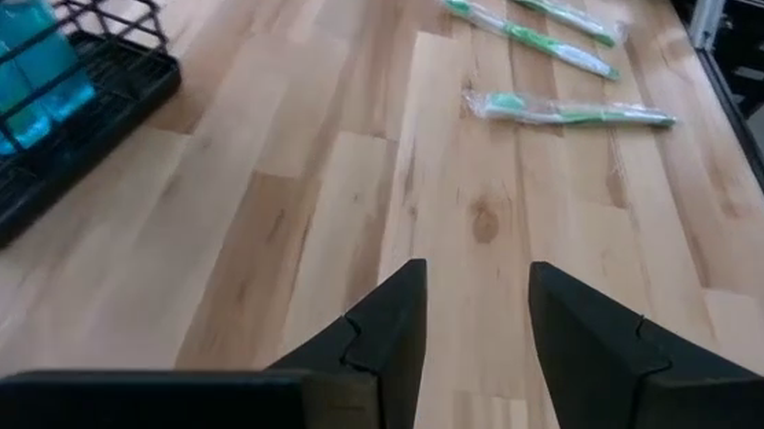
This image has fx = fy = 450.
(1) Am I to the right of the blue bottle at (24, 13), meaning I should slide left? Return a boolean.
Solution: true
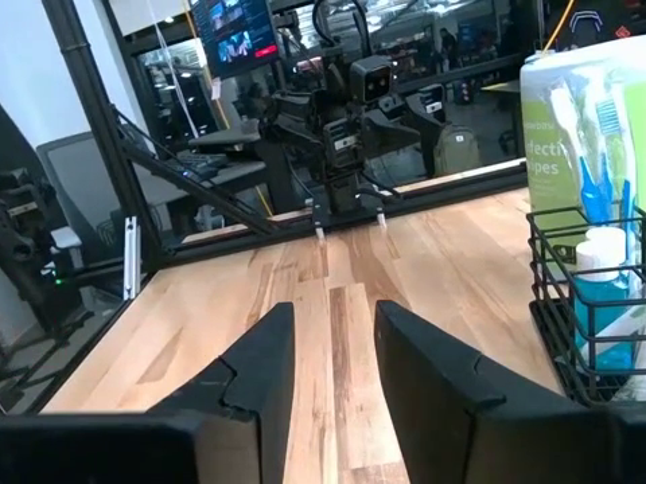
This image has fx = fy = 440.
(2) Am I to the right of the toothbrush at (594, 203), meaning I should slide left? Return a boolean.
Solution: false
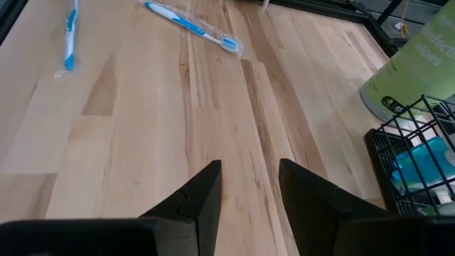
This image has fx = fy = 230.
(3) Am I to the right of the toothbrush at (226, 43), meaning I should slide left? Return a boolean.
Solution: true
